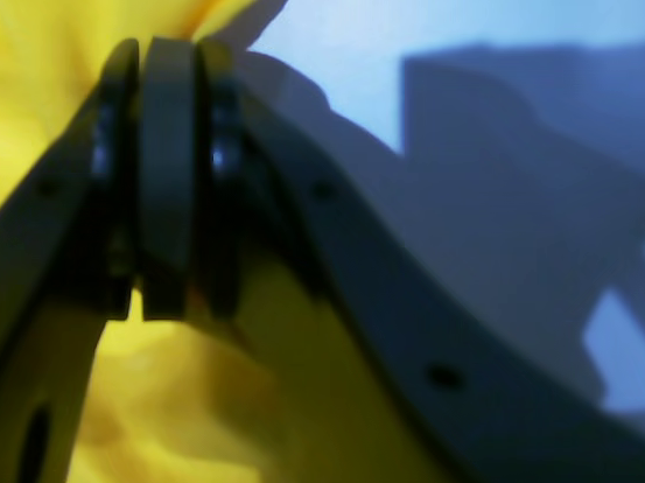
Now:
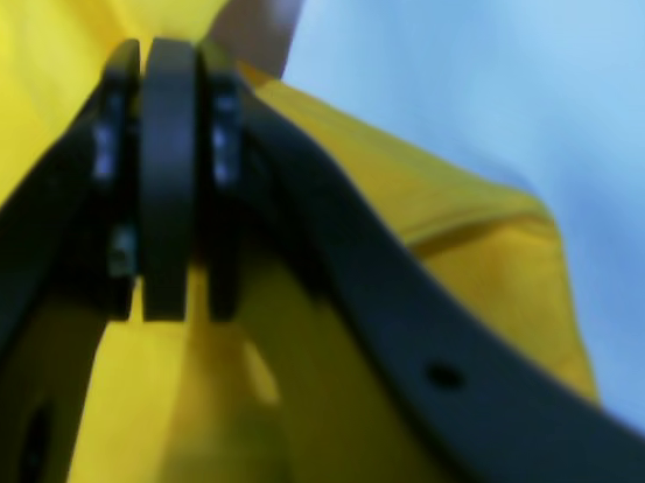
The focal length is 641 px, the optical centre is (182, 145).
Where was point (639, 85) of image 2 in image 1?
out of view
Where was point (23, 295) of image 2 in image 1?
on the gripper
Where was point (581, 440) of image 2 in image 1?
on the gripper
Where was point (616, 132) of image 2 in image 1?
out of view
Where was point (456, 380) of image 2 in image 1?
on the gripper
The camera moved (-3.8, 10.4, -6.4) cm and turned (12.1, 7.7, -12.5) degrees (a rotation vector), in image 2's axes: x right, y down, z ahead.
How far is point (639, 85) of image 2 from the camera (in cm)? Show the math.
In image 1: out of view, so can't triangulate
Depth by eye: about 18.7 cm
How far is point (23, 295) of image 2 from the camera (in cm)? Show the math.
In image 1: it moves with the camera, so can't triangulate
Depth by eye: about 6.7 cm
